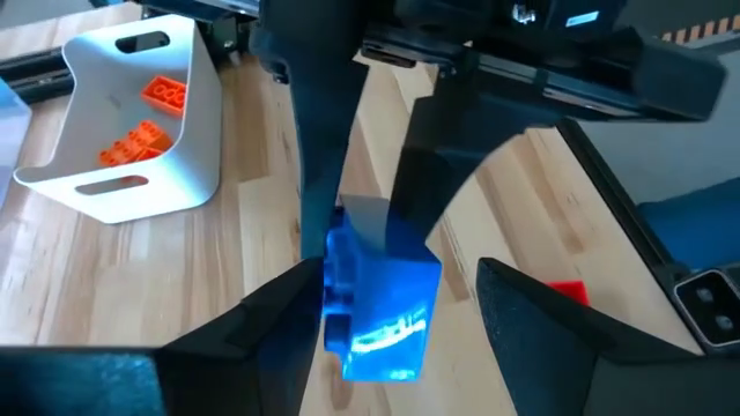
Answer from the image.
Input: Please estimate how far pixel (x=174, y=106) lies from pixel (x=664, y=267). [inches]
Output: Looks like 18.8in.
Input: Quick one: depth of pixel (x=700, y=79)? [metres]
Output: 0.098m from the camera.
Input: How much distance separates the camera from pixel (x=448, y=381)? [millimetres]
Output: Around 253mm.
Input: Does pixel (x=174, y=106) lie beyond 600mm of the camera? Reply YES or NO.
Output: NO
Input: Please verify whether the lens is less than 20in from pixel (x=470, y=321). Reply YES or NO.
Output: YES
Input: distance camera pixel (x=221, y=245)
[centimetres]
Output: 33.3cm or so.
